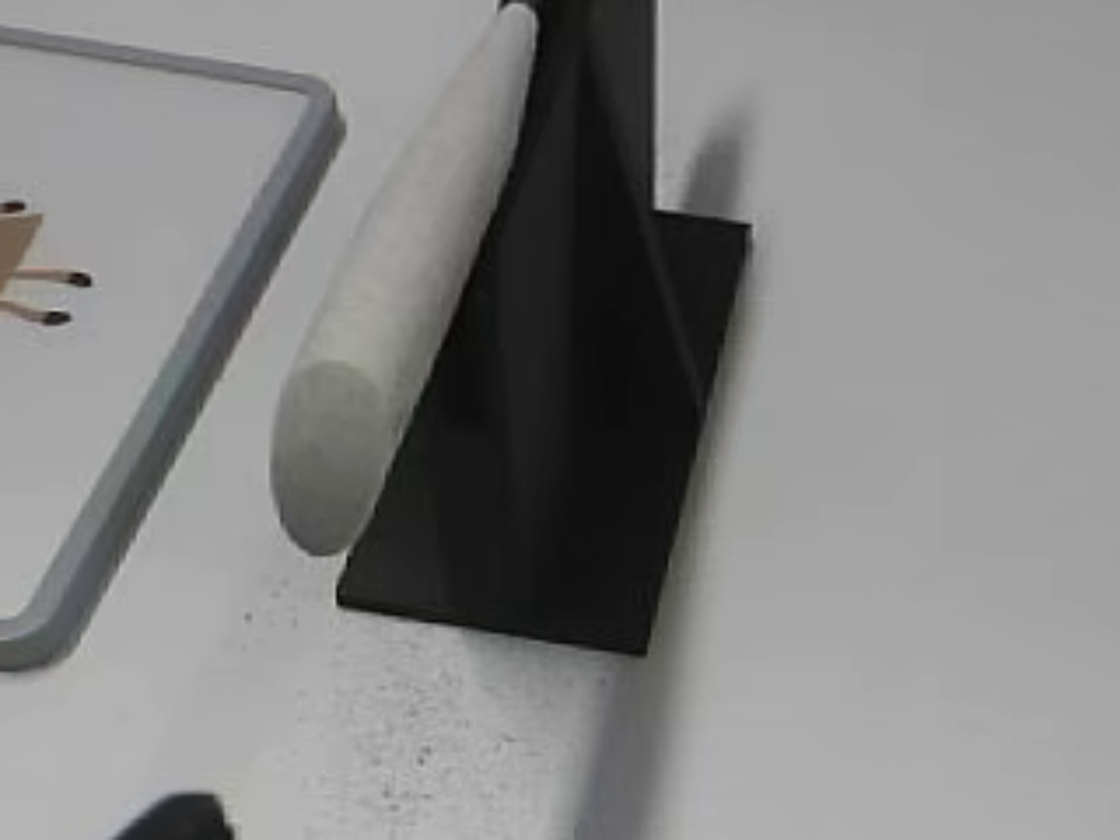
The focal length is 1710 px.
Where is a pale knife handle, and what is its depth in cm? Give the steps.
Position in the image: (355, 383)
Edges: (347, 249), (461, 296)
Apparent size = sqrt((461 - 347)^2 + (296 - 249)^2) = 123 px
Physical size: about 2.1 cm
Depth = focal length * physical size / apparent size = 1710 * 2.1 / 123 = 29.2 cm
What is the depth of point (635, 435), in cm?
45.3
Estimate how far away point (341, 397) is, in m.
0.268
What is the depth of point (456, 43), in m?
0.557
